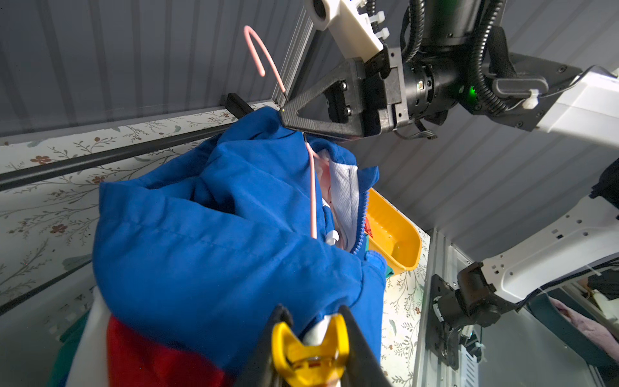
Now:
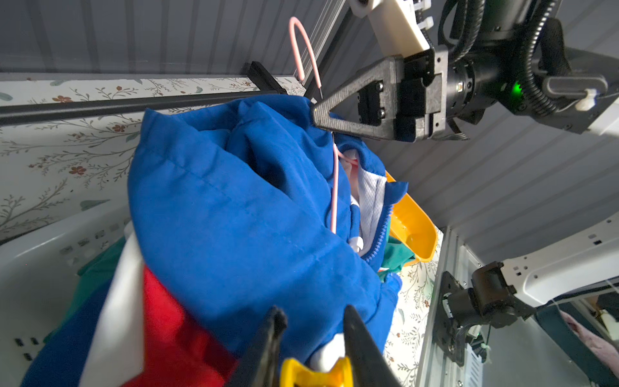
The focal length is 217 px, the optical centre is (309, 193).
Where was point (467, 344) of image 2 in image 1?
[461, 346]
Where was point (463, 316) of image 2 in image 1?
[453, 319]
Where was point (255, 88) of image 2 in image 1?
[233, 118]
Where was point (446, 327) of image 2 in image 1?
[438, 332]
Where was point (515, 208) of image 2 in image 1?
[493, 204]
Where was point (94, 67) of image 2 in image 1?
[71, 121]
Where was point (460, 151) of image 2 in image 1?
[436, 155]
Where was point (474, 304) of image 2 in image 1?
[461, 306]
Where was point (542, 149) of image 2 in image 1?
[509, 147]
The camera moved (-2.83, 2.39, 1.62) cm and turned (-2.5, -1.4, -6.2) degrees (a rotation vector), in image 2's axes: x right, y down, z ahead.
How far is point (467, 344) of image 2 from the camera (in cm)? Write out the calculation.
In image 1: (461, 346)
Lens distortion: small, but non-square pixels can throw off triangulation
Estimated depth ≈ 46.1 cm
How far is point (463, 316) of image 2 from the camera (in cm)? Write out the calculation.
In image 1: (453, 319)
Lens distortion: small, but non-square pixels can throw off triangulation
Estimated depth ≈ 44.6 cm
